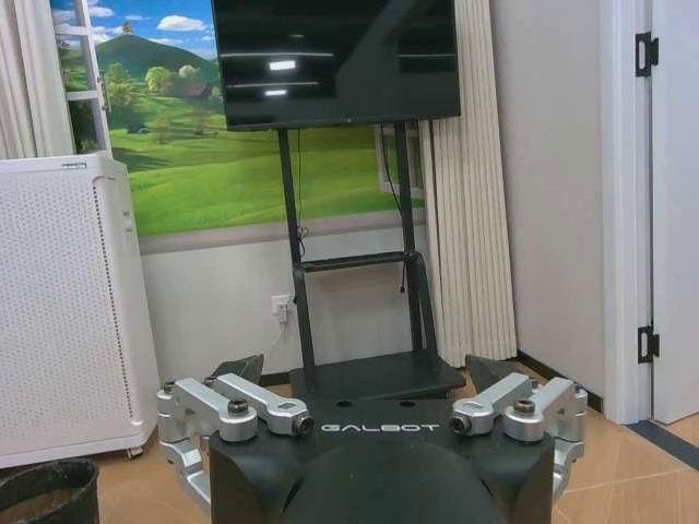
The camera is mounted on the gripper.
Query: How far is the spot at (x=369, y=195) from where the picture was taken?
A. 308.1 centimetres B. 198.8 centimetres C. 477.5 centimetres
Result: B. 198.8 centimetres
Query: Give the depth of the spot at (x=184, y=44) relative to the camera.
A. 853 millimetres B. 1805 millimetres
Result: B. 1805 millimetres
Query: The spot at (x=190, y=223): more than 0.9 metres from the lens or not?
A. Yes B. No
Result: A. Yes
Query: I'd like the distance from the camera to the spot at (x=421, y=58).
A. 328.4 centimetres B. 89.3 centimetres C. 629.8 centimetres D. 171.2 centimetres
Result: D. 171.2 centimetres
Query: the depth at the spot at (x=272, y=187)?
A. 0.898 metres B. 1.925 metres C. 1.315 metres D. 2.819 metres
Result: B. 1.925 metres
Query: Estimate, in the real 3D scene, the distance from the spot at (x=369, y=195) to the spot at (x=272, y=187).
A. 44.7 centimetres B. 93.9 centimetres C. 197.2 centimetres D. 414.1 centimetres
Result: A. 44.7 centimetres
